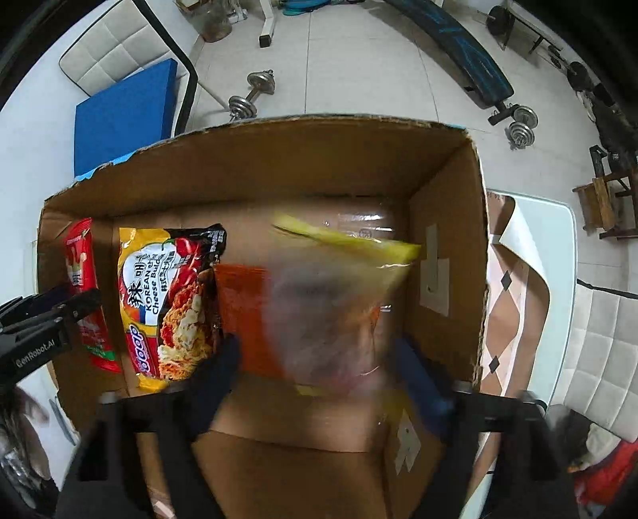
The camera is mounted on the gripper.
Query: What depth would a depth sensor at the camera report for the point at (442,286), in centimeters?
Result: roughly 12 cm
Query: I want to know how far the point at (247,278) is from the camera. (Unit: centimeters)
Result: roughly 17 cm
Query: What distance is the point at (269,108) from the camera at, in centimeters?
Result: roughly 91 cm
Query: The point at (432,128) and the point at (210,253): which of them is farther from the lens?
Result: the point at (210,253)
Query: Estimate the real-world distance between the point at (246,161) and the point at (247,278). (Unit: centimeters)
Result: roughly 8 cm
